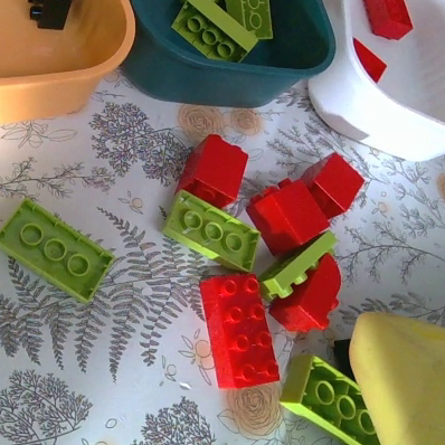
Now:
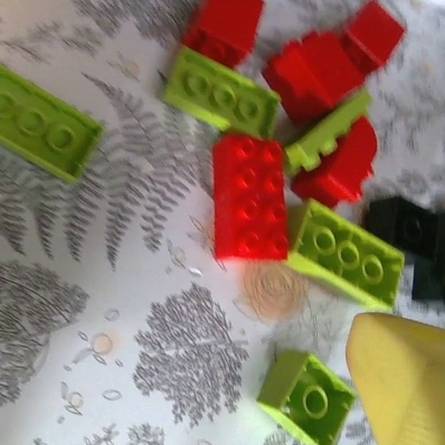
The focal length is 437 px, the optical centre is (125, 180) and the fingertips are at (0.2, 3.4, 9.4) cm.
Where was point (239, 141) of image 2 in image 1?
[226, 280]
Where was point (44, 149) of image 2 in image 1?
[63, 273]
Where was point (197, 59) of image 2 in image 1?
[192, 199]
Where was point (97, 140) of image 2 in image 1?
[108, 267]
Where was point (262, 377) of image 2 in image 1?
out of view
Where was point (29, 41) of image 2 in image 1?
[55, 179]
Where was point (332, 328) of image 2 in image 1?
[305, 444]
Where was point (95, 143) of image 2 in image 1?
[106, 270]
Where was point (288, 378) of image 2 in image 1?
out of view
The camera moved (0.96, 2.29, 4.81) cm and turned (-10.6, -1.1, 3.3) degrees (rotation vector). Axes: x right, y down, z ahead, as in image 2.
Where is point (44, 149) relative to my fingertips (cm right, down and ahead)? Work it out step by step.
Match in image 1: (63, 273)
Lens distortion: small
With the camera's turn undone = (63, 273) rotated by (10.6, 1.1, -3.3) degrees = (76, 194)
Disparity in y = 194 - 149 = 45 px
Pixels from centre = 194 - 180 = 14 px
Depth = (focal length * move down - pixels from centre * move ahead) / disparity = (437 * 2.29 - 14 * 4.81) / 45 = (1000.73 - 67.34) / 45 = 933.39 / 45 = 20.7 cm
Right of the camera = (x - centre x) * depth / focal length = (44 - 125) * 20.7 / 437 = -3.8 cm
Down from the camera = (y - centre y) * depth / focal length = (149 - 180) * 20.7 / 437 = -1.5 cm
From the fingertips = (right, down, depth) - fingertips = (-3.8, -1.5, 20.7) - (0.2, 3.4, 9.4) = (-4.0, -4.9, 11.3) cm
Between the fingers? no
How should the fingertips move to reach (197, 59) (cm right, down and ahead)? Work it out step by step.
Match in image 1: (192, 199)
Lens distortion: small
With the camera's turn undone = (192, 199) rotated by (10.6, 1.1, -3.3) degrees = (200, 113)
Disparity in y = 113 - 59 = 54 px
Pixels from centre = 113 - 180 = -67 px
Depth = (focal length * move down - pixels from centre * move ahead) / disparity = (437 * 2.29 - (-67) * 4.81) / 54 = (1000.73 - (-322.27)) / 54 = 1323 / 54 = 24.5 cm
Right of the camera = (x - centre x) * depth / focal length = (197 - 125) * 24.5 / 437 = 4.0 cm
Down from the camera = (y - centre y) * depth / focal length = (59 - 180) * 24.5 / 437 = -6.8 cm
From the fingertips = (right, down, depth) - fingertips = (4.0, -6.8, 24.5) - (0.2, 3.4, 9.4) = (3.8, -10.2, 15.1) cm
Between the fingers? no
